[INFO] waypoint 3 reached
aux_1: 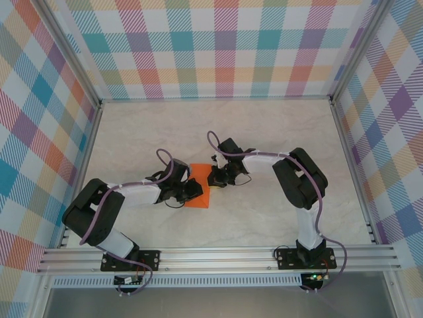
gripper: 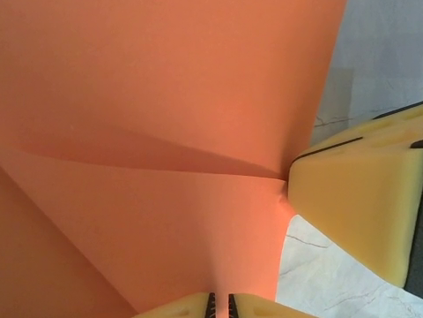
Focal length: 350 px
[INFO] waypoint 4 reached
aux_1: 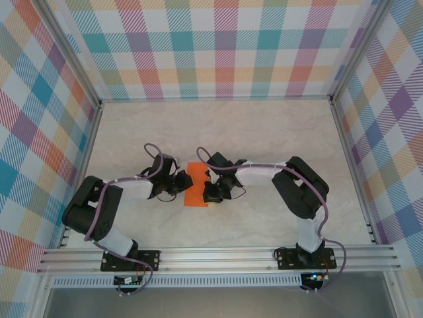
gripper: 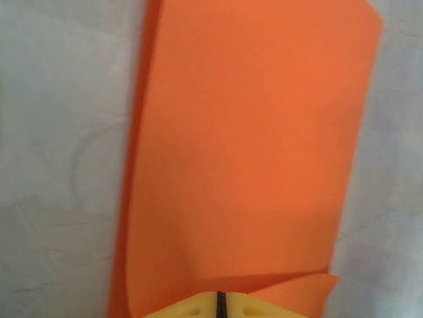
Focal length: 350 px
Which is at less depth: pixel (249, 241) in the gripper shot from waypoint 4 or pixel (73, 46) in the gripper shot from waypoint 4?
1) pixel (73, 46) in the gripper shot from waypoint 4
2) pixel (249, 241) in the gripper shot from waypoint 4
1)
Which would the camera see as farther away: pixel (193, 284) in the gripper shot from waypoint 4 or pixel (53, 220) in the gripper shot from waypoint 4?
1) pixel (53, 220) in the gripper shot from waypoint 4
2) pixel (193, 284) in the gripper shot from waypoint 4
2)
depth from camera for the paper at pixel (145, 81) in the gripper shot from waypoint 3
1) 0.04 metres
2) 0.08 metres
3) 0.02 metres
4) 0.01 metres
2)
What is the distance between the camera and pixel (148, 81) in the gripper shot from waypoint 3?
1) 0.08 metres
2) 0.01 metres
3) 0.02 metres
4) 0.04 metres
1)
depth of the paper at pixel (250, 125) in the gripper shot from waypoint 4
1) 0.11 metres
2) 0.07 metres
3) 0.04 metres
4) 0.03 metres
1)
